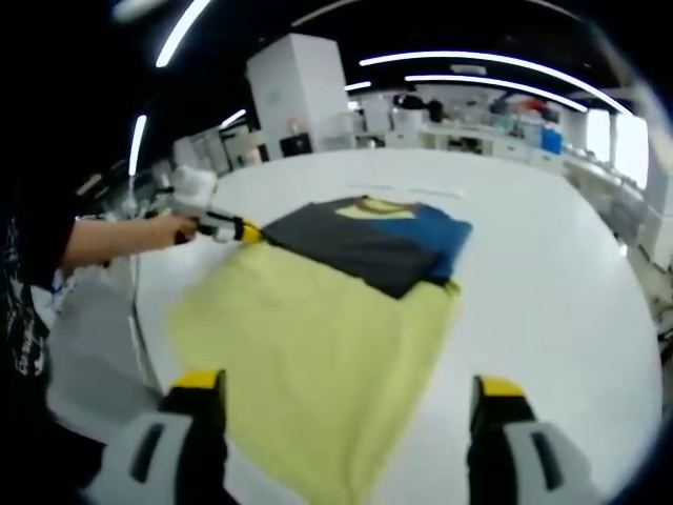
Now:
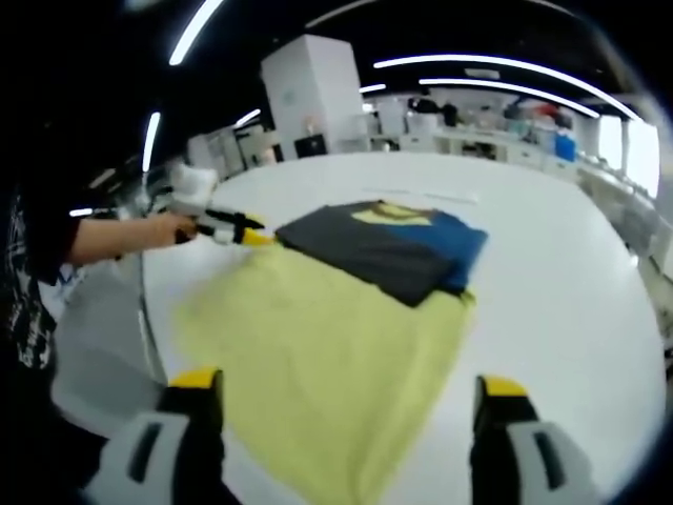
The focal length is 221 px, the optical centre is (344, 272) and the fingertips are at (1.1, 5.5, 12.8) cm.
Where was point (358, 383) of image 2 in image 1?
[344, 377]
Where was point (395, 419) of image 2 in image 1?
[382, 413]
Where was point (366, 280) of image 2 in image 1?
[351, 274]
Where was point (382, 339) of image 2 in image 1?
[367, 331]
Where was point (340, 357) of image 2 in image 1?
[326, 351]
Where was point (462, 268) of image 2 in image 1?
[446, 259]
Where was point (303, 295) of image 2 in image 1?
[289, 291]
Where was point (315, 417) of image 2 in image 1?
[305, 414]
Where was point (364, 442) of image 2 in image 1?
[353, 436]
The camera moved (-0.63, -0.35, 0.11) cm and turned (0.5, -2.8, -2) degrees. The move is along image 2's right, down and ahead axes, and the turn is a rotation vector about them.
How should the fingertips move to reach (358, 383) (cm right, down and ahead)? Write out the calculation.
In image 1: (344, 377)
Lens distortion: small
Without the rotation = (344, 377) rotated by (-0.5, 2.8, 2) degrees = (351, 380)
Shift in x = 351 - 358 = -7 px, too small to triangulate
Depth by eye: about 16.6 cm
Right of the camera: about 1.1 cm
Down from the camera: about 9.1 cm
Offset = (right, down, depth) - fingertips = (1.1, 9.1, 16.6) - (1.1, 5.5, 12.8) = (0.0, 3.6, 3.8) cm
Between the fingers? no
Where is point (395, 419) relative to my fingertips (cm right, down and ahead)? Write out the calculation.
In image 1: (382, 413)
Lens distortion: too large to triangulate
Depth by eye: about 13.4 cm
Right of the camera: about 3.8 cm
Down from the camera: about 10.8 cm
Offset = (right, down, depth) - fingertips = (3.8, 10.8, 13.4) - (1.1, 5.5, 12.8) = (2.7, 5.3, 0.6) cm
Between the fingers? no
